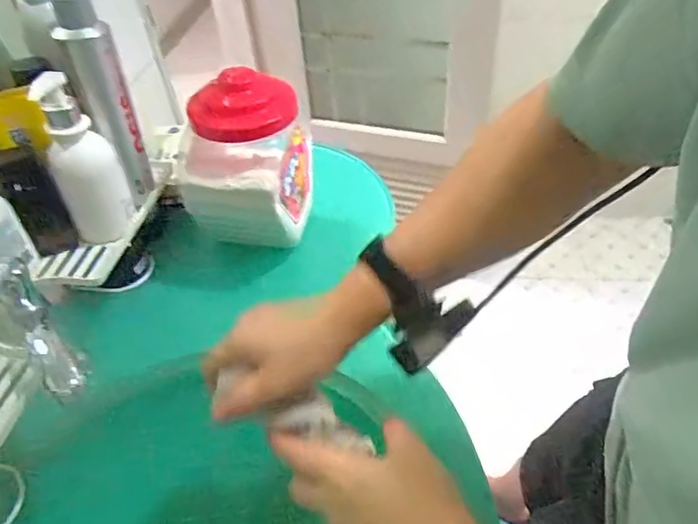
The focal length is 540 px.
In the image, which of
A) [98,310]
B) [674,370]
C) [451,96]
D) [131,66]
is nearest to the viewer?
[674,370]

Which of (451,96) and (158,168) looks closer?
(158,168)

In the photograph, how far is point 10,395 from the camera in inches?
17.40

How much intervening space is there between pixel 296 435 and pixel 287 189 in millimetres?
321

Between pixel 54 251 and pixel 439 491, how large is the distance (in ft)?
1.453

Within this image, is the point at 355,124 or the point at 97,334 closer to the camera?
the point at 97,334

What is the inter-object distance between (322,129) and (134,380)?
3.473 ft

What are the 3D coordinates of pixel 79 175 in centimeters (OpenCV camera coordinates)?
(-26.8, -8.6, 53.7)

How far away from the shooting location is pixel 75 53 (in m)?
0.503

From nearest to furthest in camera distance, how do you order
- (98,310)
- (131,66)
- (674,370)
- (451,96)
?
1. (674,370)
2. (98,310)
3. (131,66)
4. (451,96)

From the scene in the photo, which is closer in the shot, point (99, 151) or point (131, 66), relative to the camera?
point (99, 151)

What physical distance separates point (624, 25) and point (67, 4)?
0.457 meters

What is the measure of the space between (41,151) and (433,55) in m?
1.003

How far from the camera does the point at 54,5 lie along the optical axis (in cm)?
48.7

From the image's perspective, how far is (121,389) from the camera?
553mm

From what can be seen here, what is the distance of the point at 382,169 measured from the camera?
1567mm

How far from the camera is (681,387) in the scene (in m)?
0.288

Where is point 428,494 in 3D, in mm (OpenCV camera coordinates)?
(51, 149, 347)

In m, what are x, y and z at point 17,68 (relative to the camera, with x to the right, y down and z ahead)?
(-0.330, -0.192, 0.538)

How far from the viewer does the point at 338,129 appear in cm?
149.2

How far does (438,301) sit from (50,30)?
43.9 centimetres

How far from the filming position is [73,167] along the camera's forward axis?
53.0 cm

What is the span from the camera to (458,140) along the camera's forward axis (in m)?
1.504
